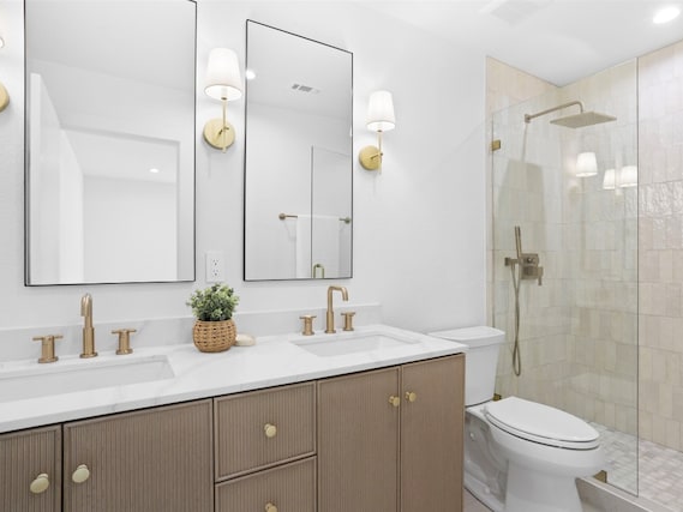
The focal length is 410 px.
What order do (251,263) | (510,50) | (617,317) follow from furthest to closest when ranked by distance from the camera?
1. (510,50)
2. (617,317)
3. (251,263)

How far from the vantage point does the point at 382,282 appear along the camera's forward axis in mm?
2039

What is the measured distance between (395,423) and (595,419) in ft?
4.19

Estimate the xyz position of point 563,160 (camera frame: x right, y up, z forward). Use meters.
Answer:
(1.15, 0.50, 2.11)

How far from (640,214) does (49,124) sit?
3040mm

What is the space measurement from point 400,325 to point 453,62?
1.51 m

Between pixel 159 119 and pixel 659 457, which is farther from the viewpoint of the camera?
pixel 659 457

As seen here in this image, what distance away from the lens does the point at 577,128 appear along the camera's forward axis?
80.6 inches

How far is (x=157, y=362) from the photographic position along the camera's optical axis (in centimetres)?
136

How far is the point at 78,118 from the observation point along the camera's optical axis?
1391mm

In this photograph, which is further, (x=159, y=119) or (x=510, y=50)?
(x=510, y=50)

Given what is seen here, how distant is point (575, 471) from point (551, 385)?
72 centimetres

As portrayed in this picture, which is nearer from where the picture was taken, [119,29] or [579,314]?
[119,29]

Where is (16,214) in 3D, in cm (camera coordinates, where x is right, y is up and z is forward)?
(-103, 13, 130)

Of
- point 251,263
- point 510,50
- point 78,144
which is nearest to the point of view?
point 78,144

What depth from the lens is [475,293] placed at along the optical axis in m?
2.41

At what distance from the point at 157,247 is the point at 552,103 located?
206 centimetres

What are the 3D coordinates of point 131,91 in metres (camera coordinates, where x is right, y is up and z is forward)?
(-0.76, 0.59, 1.48)

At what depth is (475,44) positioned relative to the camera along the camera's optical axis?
2.33 meters

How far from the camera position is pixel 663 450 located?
7.73ft

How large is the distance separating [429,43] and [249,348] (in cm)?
185

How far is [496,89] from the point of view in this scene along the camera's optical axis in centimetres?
251

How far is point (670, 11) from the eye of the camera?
79.5 inches
